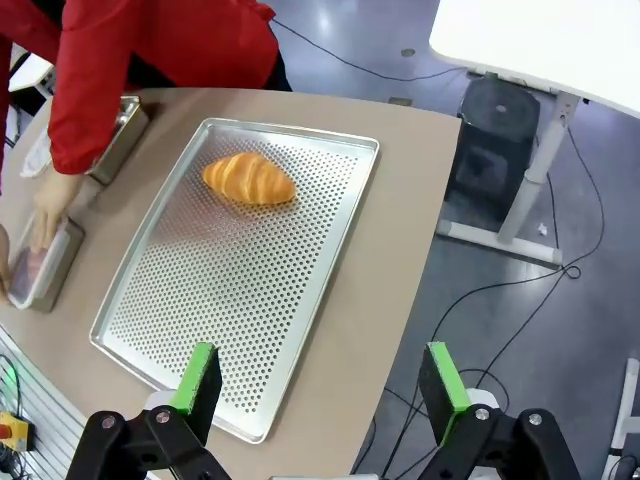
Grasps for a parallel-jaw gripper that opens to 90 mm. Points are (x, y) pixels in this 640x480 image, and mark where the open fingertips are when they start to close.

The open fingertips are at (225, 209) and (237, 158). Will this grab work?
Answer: Yes

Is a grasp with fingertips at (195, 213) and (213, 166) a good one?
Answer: No

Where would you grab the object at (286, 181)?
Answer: [[245, 207], [269, 157]]

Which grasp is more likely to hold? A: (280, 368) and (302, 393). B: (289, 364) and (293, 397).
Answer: A

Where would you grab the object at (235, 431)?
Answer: [[286, 357], [307, 374]]

